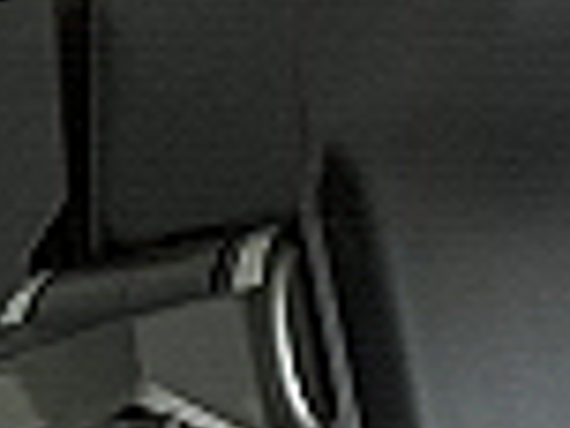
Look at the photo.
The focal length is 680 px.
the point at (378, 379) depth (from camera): 39.6 cm
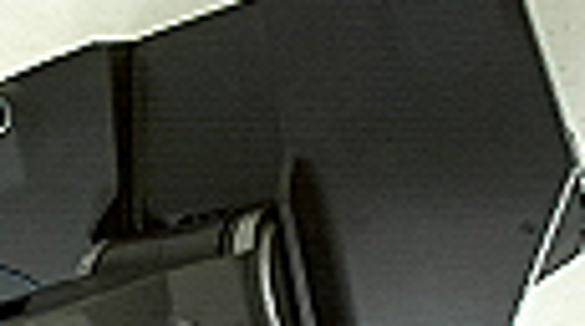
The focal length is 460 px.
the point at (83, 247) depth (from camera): 48.7 cm
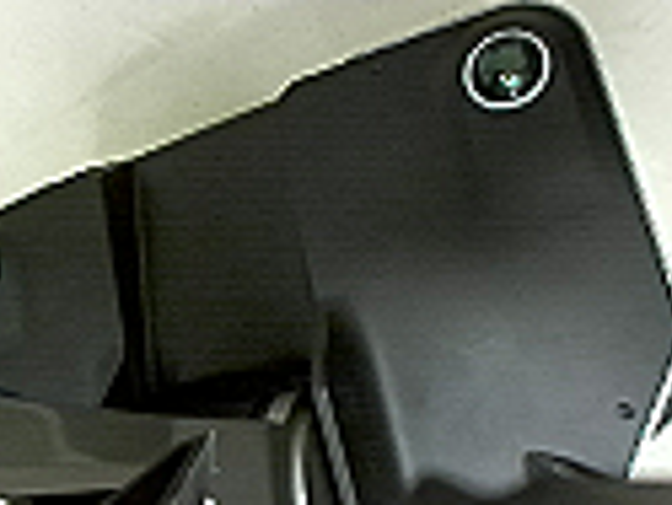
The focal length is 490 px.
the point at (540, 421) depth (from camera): 33.3 cm
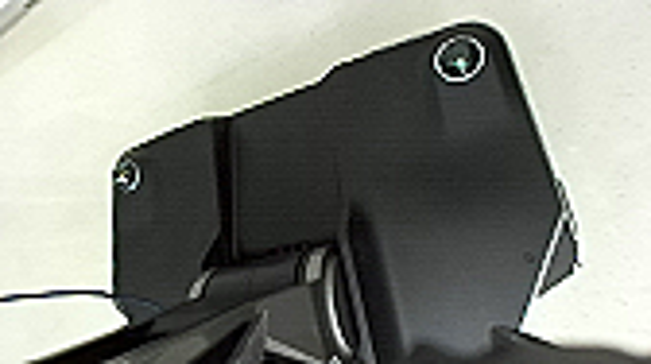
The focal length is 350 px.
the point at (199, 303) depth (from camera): 33.4 cm
